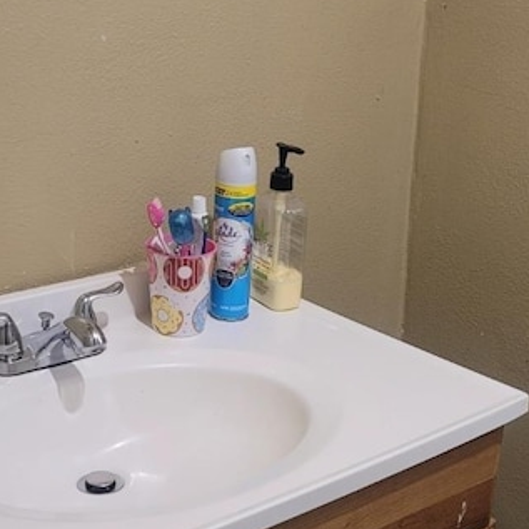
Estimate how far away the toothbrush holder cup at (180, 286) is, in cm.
133.1
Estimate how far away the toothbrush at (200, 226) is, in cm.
135.2
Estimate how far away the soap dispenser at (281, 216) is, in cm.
144.6
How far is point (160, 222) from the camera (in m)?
1.31
